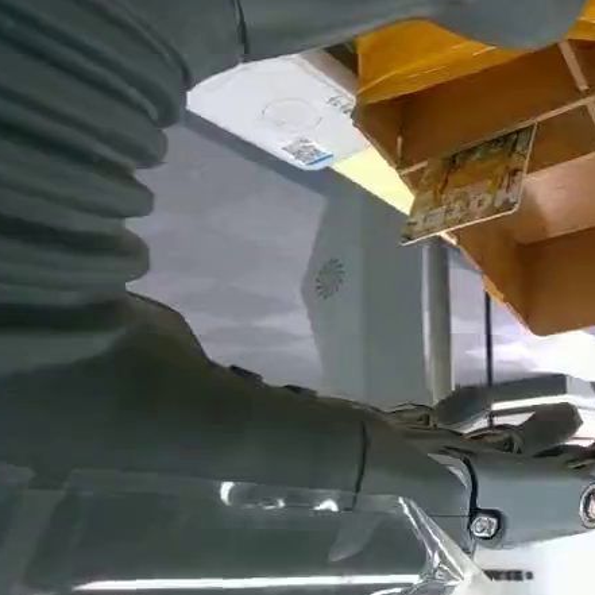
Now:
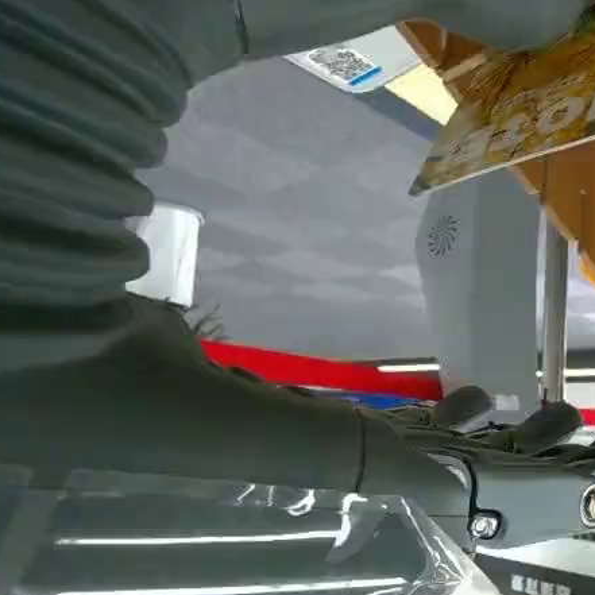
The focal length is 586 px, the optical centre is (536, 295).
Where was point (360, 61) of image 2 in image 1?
[318, 150]
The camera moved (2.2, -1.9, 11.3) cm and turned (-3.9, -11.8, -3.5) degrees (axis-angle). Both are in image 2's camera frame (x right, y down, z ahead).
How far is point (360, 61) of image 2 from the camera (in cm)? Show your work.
In image 1: (318, 150)
Lens distortion: small
Without the rotation = (318, 150) rotated by (3.9, 11.8, 3.5) degrees = (454, 106)
Shift in x = 454 - 360 = 94 px
Pixels from centre = 454 - 536 = -82 px
Depth = (focal length × move right - pixels from centre × move ahead) / shift = (586 × 2.2 - (-82) × 11.3) / 94 = (1289.2 - (-926.6)) / 94 = 2215.8 / 94 = 23.6 cm
